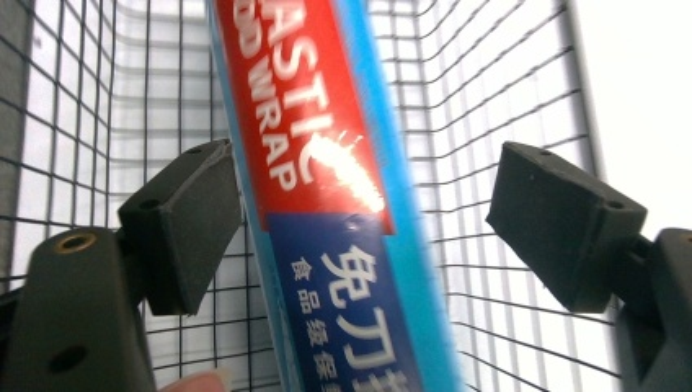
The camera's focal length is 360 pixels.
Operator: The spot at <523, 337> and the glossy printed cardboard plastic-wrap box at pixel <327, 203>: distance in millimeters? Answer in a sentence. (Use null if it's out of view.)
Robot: The vector from the spot at <523, 337> to the glossy printed cardboard plastic-wrap box at pixel <327, 203> has a length of 134 mm.
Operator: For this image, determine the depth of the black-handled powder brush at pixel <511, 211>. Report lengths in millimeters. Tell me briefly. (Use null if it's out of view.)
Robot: null
